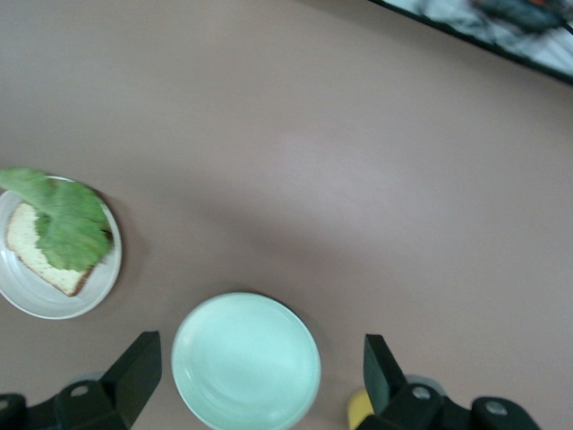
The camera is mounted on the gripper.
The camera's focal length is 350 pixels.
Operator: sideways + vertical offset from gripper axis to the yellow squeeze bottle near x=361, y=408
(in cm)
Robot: right: 11.0 cm and down: 22.8 cm
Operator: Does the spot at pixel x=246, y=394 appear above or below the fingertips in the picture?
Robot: below
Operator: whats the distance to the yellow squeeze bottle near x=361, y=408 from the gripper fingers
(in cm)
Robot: 36.9 cm
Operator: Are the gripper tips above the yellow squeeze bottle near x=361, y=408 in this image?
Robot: yes
